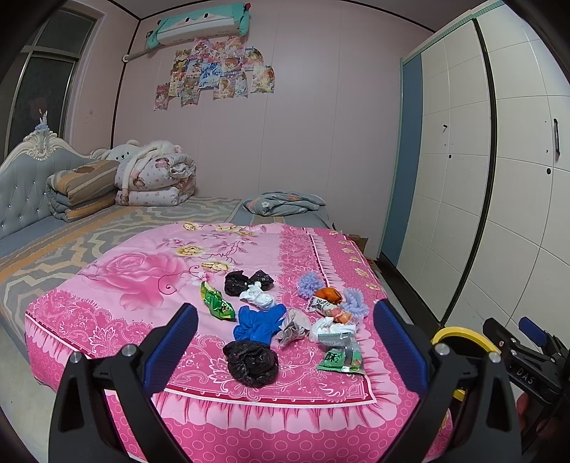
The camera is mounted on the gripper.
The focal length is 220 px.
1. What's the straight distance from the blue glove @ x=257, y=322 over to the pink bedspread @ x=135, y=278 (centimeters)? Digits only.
35.6
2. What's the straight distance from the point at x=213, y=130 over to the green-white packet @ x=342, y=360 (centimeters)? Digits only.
199.6
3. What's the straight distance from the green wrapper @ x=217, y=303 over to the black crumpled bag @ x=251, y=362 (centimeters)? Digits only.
17.4
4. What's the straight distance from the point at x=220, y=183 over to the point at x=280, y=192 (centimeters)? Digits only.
69.4
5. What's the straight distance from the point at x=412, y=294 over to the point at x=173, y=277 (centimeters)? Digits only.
148.7
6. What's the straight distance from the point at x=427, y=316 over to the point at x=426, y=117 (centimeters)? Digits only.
140.2
